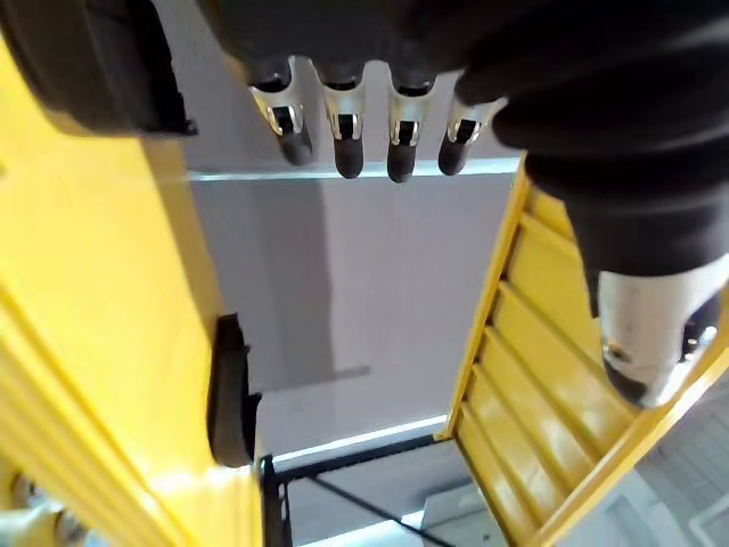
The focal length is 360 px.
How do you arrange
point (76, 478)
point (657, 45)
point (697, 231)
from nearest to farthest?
point (657, 45), point (697, 231), point (76, 478)

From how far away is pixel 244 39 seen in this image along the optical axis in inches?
2.82

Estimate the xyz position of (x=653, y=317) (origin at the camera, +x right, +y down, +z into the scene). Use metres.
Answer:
(0.102, 0.008, 0.130)

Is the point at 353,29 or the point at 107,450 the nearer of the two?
the point at 353,29

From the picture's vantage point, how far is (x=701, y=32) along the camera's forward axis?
0.205ft

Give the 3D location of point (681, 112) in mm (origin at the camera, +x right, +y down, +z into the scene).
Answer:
(44, -26, 50)

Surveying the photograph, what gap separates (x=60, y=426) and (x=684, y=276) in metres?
0.287

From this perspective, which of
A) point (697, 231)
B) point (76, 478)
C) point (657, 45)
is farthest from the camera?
point (76, 478)

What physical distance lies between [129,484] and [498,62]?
0.982 feet

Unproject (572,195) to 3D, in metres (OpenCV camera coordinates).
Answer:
(0.036, -0.018, 0.064)

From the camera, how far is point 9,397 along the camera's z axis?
0.173 metres

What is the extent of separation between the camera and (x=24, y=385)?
17.0 cm

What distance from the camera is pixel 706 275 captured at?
112mm

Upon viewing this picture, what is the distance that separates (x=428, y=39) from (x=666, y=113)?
3.7 centimetres

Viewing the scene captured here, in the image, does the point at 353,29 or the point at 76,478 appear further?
the point at 76,478

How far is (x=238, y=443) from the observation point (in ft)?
1.487

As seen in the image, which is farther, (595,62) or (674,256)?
(674,256)

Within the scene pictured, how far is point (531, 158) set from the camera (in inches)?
2.67

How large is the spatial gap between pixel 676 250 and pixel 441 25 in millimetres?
93

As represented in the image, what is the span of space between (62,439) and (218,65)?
670 millimetres

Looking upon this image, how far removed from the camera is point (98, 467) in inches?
8.46

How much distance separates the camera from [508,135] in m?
0.064

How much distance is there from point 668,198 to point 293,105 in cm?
11.2
